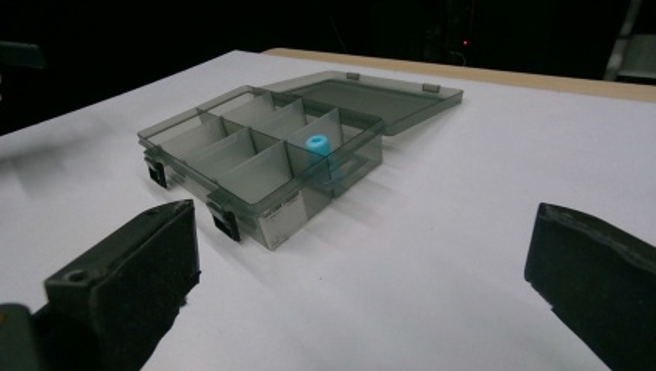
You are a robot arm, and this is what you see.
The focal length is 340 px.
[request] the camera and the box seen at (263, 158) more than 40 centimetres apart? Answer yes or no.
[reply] no
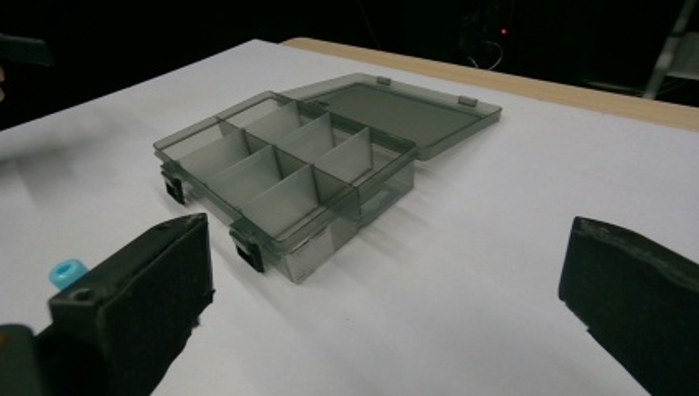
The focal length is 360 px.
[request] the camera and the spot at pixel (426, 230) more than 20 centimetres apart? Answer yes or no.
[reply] yes
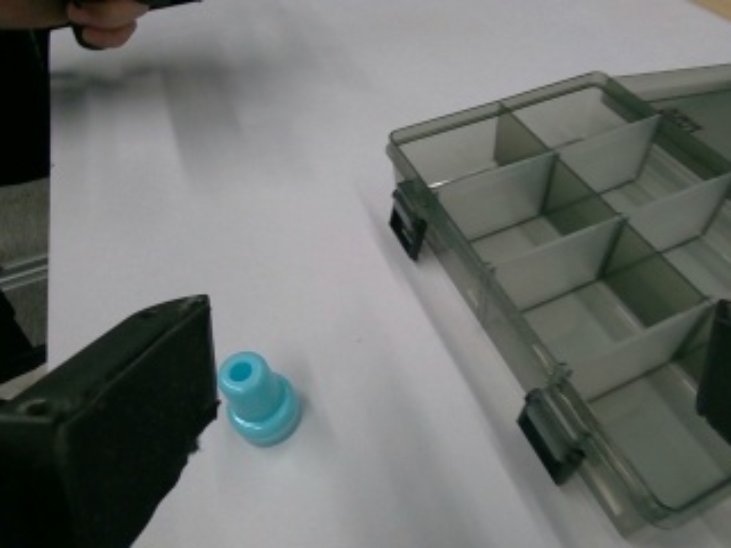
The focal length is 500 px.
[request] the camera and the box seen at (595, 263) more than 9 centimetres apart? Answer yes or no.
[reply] yes
